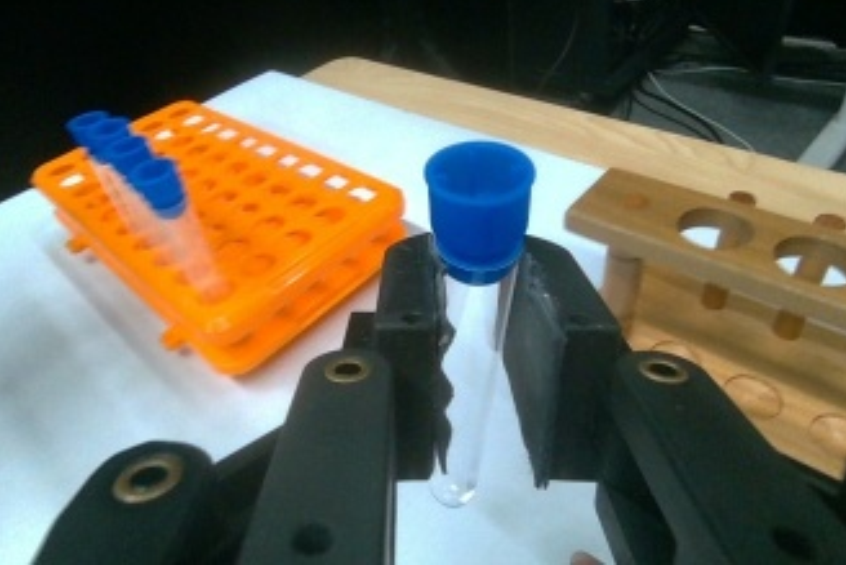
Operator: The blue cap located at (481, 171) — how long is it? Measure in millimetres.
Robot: 19 millimetres.
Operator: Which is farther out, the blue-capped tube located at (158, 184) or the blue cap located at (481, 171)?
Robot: The blue-capped tube.
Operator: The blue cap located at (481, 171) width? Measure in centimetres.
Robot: 1.2 centimetres.
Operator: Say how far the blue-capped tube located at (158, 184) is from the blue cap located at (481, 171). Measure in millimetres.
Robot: 162 millimetres.
